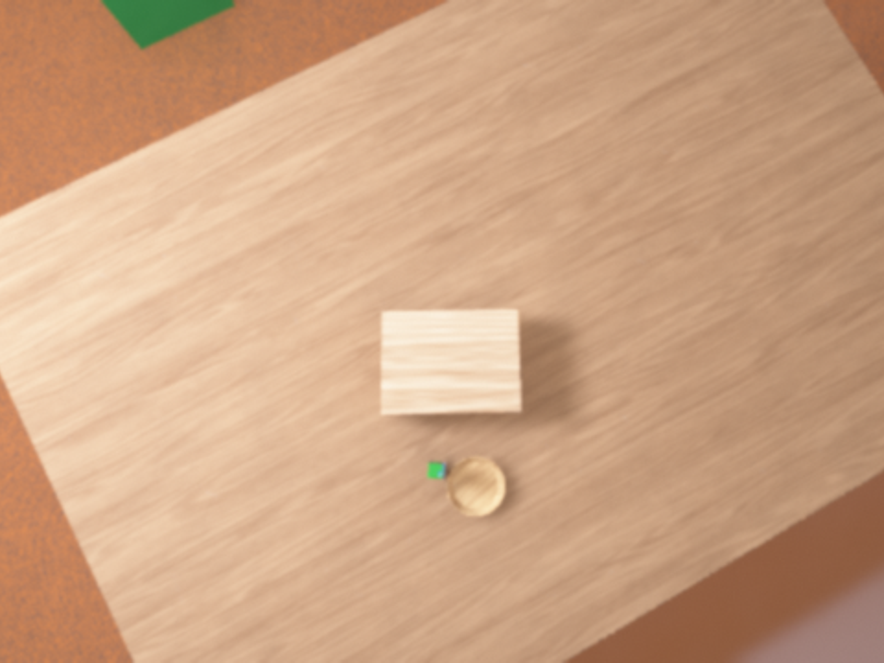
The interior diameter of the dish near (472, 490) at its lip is 8.1cm.
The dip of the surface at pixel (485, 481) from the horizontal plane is 1 deg.
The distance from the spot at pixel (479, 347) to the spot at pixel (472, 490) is 20.9cm.
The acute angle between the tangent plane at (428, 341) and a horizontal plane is 0 deg.
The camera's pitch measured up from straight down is 8 deg.
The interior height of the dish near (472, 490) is 1.1cm.
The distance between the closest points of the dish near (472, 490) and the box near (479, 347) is 6.3cm.
